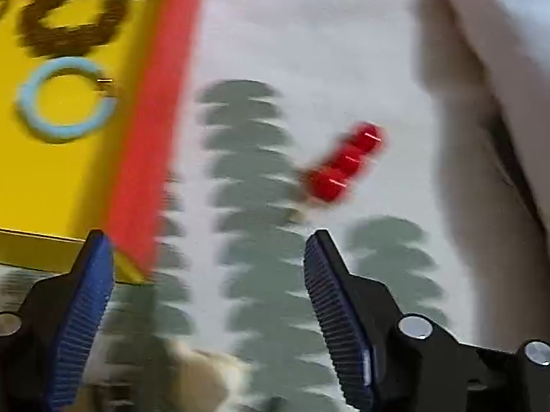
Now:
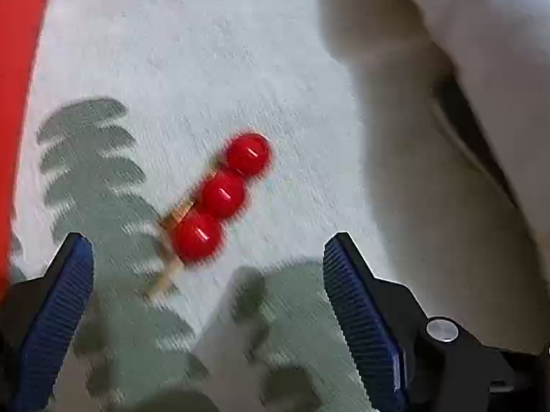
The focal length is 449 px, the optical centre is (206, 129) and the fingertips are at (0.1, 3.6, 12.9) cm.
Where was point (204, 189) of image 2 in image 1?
[336, 156]
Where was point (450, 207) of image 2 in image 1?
[489, 200]
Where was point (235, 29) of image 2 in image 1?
[356, 55]
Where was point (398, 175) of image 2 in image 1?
[458, 174]
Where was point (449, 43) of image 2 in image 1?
[502, 93]
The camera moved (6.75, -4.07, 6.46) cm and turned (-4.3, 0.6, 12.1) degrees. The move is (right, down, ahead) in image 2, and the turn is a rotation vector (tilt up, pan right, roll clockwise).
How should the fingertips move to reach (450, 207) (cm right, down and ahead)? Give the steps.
In image 1: (489, 200)
Lens distortion: large, but it has little effect on this depth
With the camera's turn undone = (489, 200) rotated by (4.3, -0.6, -12.1) degrees = (486, 106)
Shift in y = 106 − 207 = -101 px
Pixels from centre = 106 − 129 = -23 px
Depth = (focal length × move down − pixels from centre × move ahead) / shift = (449 × (-4.07) − (-23) × 6.46) / (-101) = (-1827.43 − (-148.58)) / (-101) = -1678.85 / (-101) = 16.6 cm
Right of the camera ≈ 10.2 cm
Down from the camera ≈ 3.3 cm
From the fingertips = (right, down, depth) − fingertips = (10.2, 3.3, 16.6) − (0.1, 3.6, 12.9) = (10.1, -0.3, 3.7) cm
Between the fingers? no
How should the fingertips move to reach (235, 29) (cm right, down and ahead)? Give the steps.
In image 1: (356, 55)
Lens distortion: too large to triangulate
Depth ≈ 21.1 cm
Right of the camera = (x − centre x) × depth / focal length = (235 − 206) × 21.1 / 449 = 1.4 cm
Down from the camera = (y − centre y) × depth / focal length = (29 − 129) × 21.1 / 449 = -4.7 cm
From the fingertips = (right, down, depth) − fingertips = (1.4, -4.7, 21.1) − (0.1, 3.6, 12.9) = (1.3, -8.3, 8.2) cm
Between the fingers? no
